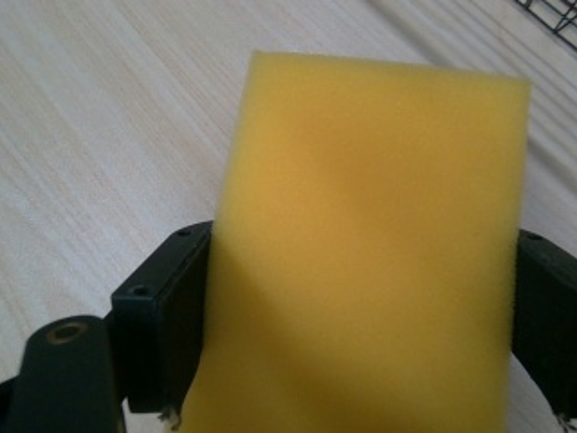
Taking depth into account, what's the distance between the spot at pixel column 40, row 82 and the sponge @ column 374, row 208? Round it.
It's about 14 cm.
Of the two, the spot at pixel column 289, row 74 and the spot at pixel column 565, row 269, which is closest to the camera?
The closer one is the spot at pixel column 565, row 269.
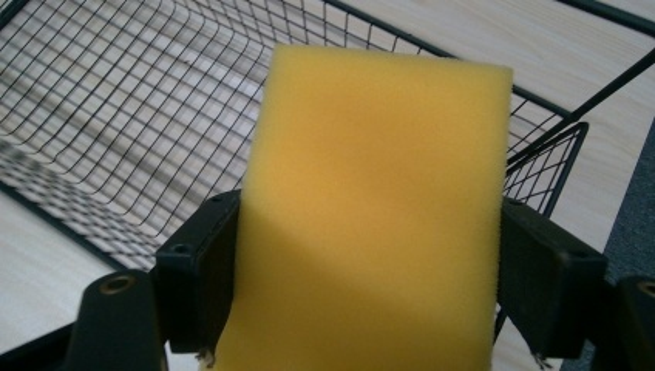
Taking depth into account, what's the distance between the spot at pixel column 581, row 130 and the yellow sponge @ column 371, row 224? Round it.
It's about 11 cm.
Of the two, the yellow sponge @ column 371, row 224 and the spot at pixel column 96, row 39, which is closest to the camera?
The closer one is the yellow sponge @ column 371, row 224.
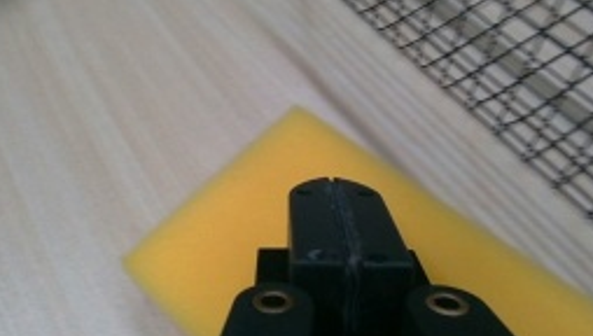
Taking depth into account, what's the distance between the yellow sponge @ column 253, row 222 and the spot at pixel column 330, row 290? Round it.
It's about 9 cm.
Of the two, the yellow sponge @ column 253, row 222 and the spot at pixel column 194, row 5, which is closest to the camera?
The closer one is the yellow sponge @ column 253, row 222.
